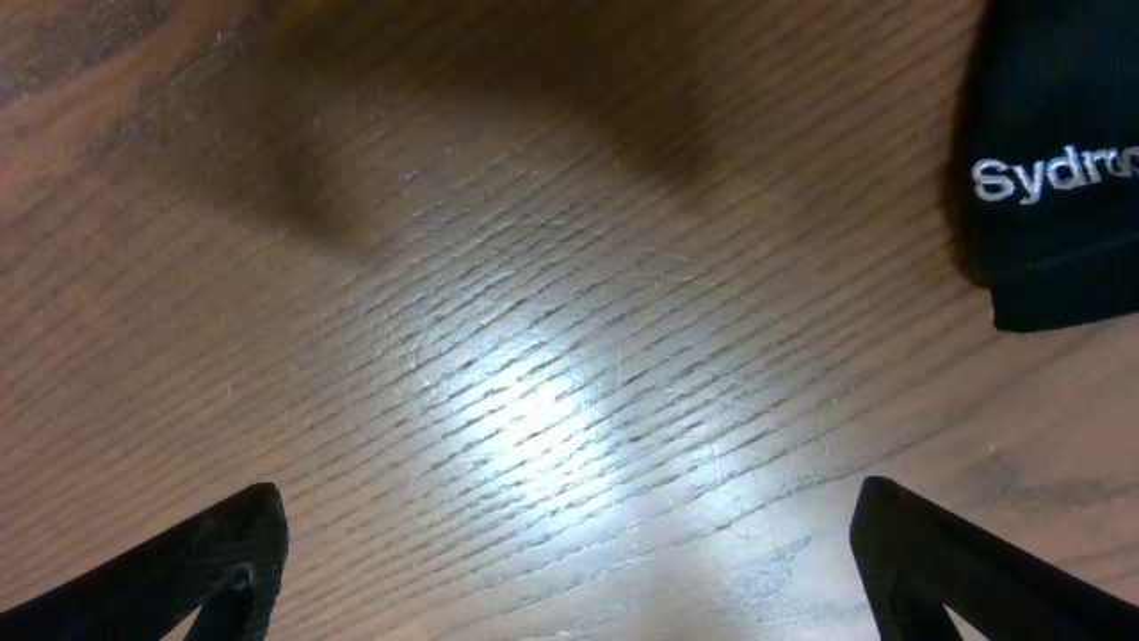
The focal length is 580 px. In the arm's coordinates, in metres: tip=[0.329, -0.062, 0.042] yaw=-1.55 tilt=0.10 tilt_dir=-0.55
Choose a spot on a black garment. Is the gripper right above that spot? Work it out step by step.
Black garment: at (1050, 123)
Spot straight below the gripper: (554, 383)
Error right in the image ≈ 0.102 m
Error up in the image ≈ 0.063 m
Image right, in the arm's axes = (cos(yaw), sin(yaw)) = (cos(-1.55), sin(-1.55)) = (0.021, -1.000)
Image up, in the arm's axes = (-sin(yaw), cos(yaw)) = (1.000, 0.021)
Move = error right · image right + error up · image up = 0.102 · (0.021, -1.000) + 0.063 · (1.000, 0.021) = (0.065, -0.101) m
Target = tip + move = (0.329, -0.062) + (0.065, -0.101) = (0.394, -0.163) m
Length of the move = √(0.065² + (-0.101)²) = 0.120 m
Lined up (within 0.02 m)? 0.120 ≥ 0.02, so no
